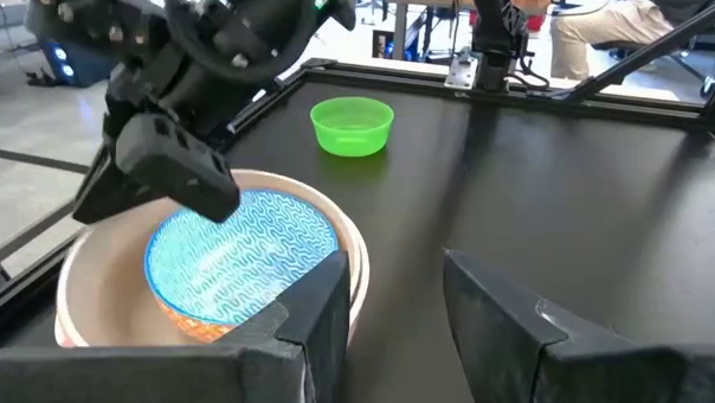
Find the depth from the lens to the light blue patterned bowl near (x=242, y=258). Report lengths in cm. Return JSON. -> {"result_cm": 26.2}
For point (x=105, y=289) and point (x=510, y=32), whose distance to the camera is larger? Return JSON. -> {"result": "point (x=510, y=32)"}
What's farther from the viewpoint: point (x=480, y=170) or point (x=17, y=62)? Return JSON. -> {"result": "point (x=17, y=62)"}
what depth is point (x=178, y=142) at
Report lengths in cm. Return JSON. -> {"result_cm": 17.3}
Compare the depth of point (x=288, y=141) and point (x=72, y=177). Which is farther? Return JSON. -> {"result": "point (x=72, y=177)"}
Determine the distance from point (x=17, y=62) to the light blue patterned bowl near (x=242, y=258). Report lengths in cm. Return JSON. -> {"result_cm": 487.4}
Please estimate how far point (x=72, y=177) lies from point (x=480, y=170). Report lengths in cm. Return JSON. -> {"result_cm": 246.7}
